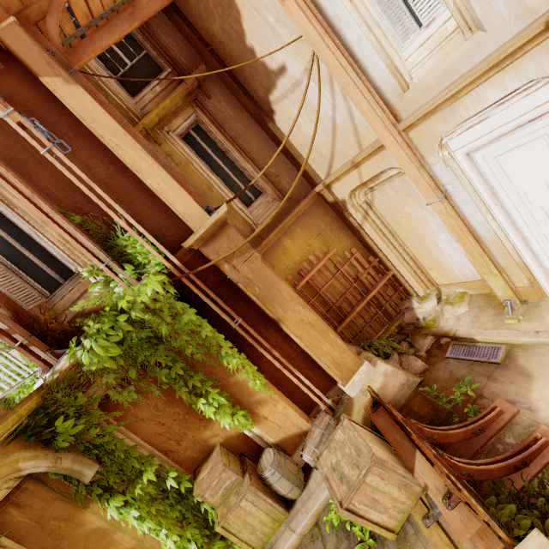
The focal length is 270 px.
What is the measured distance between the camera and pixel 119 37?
5449 mm

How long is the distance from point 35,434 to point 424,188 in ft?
23.6

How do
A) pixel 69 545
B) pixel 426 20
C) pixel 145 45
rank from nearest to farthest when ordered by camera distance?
1. pixel 426 20
2. pixel 69 545
3. pixel 145 45

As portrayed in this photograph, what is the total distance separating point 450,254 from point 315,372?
4252 mm

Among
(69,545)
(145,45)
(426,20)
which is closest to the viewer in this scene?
(426,20)

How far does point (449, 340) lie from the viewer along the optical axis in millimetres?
6551

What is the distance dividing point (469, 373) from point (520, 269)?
2312mm

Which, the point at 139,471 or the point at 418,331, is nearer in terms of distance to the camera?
the point at 139,471

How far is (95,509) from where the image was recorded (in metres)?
4.68

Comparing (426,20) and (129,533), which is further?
(129,533)

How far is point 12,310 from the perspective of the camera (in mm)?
4219

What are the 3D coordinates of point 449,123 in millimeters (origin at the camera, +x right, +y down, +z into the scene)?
(2767, -2387, 4352)

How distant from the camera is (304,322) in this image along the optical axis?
5.25 meters

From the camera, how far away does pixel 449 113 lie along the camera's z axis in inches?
167

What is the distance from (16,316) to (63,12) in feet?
16.6

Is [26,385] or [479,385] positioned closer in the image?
[26,385]

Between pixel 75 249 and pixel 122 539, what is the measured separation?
5.11 m

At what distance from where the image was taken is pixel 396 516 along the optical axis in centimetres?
358

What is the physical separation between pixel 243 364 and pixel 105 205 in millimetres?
3368

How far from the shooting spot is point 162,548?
15.6 feet

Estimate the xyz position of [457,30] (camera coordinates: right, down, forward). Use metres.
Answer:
(2.59, -3.45, 3.88)

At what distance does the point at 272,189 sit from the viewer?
716 cm

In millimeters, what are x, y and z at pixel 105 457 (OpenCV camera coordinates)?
(-2675, 2906, 4355)
